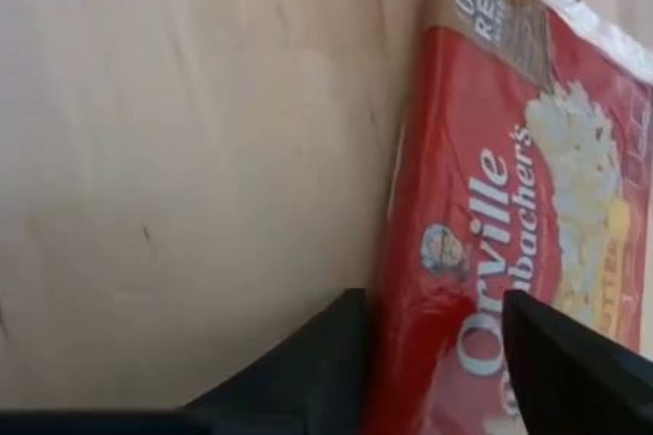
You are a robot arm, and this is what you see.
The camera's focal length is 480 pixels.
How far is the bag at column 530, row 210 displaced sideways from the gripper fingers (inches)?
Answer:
0.9in right to line up with the bag at column 530, row 210.
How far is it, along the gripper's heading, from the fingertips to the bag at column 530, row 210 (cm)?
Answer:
Something like 1.7cm.
